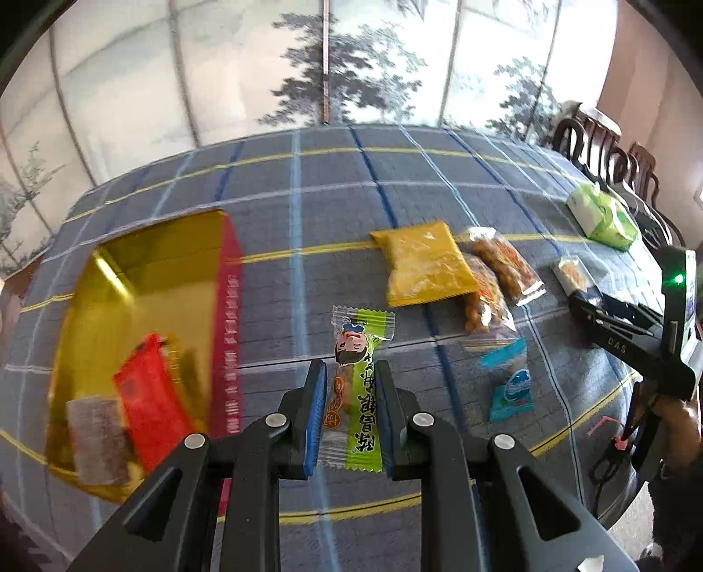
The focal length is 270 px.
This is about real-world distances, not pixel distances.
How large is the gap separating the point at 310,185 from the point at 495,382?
29.6 centimetres

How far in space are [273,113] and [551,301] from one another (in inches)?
37.49

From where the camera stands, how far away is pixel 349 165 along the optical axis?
1.142 feet

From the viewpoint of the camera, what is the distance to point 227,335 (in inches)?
6.64

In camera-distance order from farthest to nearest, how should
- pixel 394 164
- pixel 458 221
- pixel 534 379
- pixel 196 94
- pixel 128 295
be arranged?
pixel 196 94
pixel 394 164
pixel 458 221
pixel 128 295
pixel 534 379

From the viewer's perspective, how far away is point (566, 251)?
27.2 centimetres

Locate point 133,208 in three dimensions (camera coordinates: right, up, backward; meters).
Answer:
(-0.338, 0.141, -0.304)

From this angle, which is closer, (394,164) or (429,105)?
(394,164)

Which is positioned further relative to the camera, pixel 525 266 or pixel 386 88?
pixel 386 88

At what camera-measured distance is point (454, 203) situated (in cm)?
30.6

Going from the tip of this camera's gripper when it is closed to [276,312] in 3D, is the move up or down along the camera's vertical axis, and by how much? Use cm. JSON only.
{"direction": "up", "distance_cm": 2.4}

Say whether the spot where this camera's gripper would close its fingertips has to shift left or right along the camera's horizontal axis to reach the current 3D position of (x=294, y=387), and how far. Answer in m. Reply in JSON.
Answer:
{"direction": "left", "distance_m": 0.039}

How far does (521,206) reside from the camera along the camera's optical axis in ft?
1.05

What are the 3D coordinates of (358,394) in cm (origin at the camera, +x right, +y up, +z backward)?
(0.3, -3.9, -10.5)

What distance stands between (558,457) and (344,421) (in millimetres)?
189

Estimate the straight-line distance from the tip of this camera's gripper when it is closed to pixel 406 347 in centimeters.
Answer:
7.9

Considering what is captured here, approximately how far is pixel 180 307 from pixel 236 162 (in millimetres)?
269

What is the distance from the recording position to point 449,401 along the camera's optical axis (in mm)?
173

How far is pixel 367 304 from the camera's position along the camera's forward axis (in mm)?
218

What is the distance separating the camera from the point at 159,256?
0.23 m

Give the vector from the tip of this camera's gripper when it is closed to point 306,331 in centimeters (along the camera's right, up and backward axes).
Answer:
(-3.3, 1.0, -7.2)

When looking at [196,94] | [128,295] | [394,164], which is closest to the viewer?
[128,295]

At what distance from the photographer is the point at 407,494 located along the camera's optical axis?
0.447ft

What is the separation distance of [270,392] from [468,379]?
143 millimetres

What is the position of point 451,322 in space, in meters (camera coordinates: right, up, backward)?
(0.083, -0.019, -0.210)

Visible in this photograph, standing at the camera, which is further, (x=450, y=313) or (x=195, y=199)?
(x=195, y=199)

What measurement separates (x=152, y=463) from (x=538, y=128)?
63.87 inches
